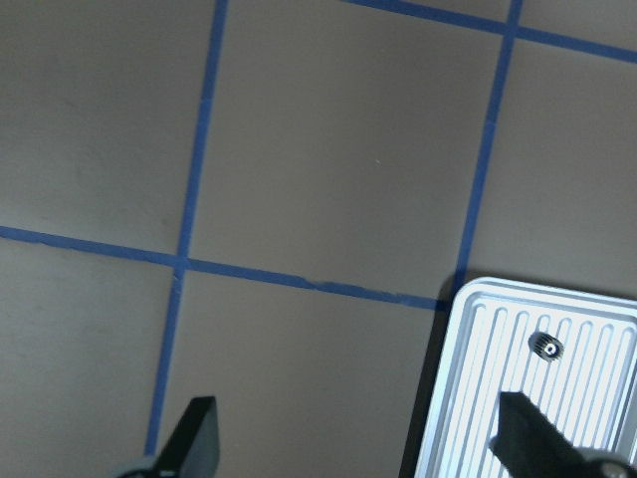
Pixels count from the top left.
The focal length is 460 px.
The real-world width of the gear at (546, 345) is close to 21mm.
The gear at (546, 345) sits 410mm from the camera.
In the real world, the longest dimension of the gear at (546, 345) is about 32mm.
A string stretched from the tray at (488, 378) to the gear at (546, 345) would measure 60mm.
